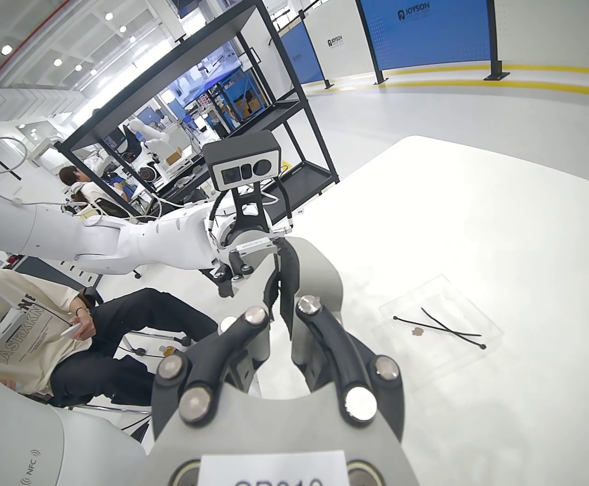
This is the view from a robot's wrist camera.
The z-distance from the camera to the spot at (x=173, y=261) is 0.38 meters.
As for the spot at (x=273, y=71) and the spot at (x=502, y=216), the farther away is the spot at (x=273, y=71).
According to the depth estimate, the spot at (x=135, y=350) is 1.52 meters from the camera.
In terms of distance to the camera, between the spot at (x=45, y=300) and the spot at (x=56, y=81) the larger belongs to the spot at (x=56, y=81).
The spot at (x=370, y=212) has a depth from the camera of 0.46 meters.
